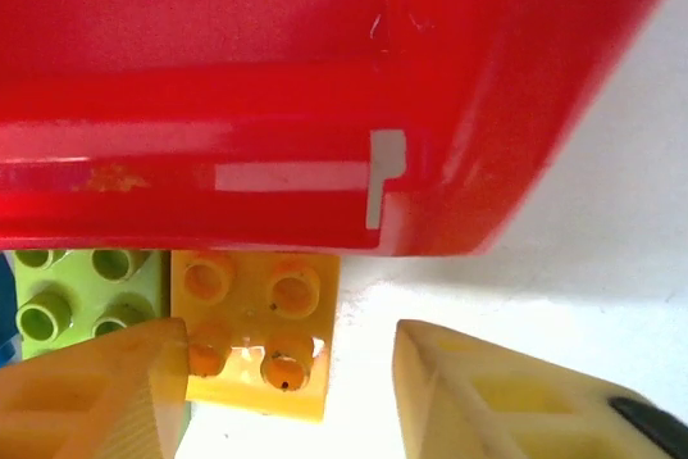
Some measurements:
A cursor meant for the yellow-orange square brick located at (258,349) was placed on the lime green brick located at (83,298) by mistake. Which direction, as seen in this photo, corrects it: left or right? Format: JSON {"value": "right"}
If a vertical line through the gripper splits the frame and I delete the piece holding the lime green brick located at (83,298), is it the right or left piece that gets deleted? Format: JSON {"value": "left"}
